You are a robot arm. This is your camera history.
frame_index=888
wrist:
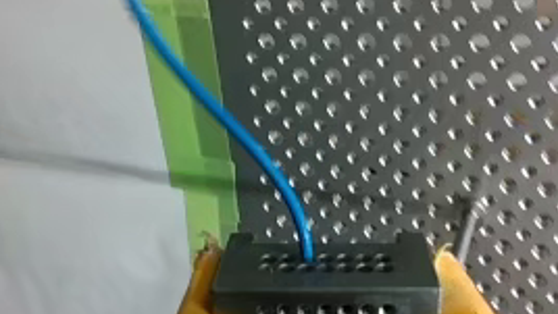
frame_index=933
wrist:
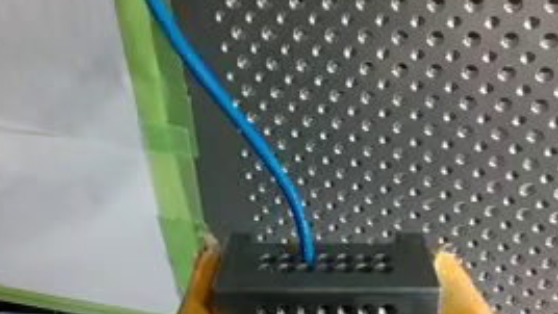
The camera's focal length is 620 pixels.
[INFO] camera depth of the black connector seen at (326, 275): 4.4 in.
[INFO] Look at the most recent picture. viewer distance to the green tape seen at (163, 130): 18.1 in.
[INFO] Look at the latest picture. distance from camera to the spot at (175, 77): 16.9 in.
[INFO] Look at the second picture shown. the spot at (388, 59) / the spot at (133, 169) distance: 9.0 in.
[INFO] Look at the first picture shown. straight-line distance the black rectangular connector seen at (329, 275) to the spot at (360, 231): 11.2 in.
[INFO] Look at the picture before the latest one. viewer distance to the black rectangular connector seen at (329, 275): 4.4 in.
